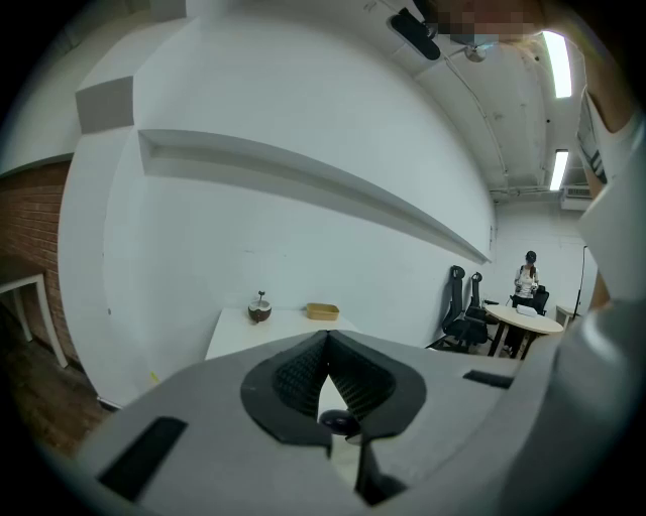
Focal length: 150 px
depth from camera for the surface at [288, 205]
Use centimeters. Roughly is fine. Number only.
74
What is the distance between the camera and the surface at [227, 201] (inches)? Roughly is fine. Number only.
24
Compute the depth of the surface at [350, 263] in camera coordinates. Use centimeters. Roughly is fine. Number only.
94
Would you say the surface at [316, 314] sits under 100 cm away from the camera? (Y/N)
Y
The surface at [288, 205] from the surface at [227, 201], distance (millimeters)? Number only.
292
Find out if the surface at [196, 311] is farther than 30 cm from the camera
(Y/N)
Y
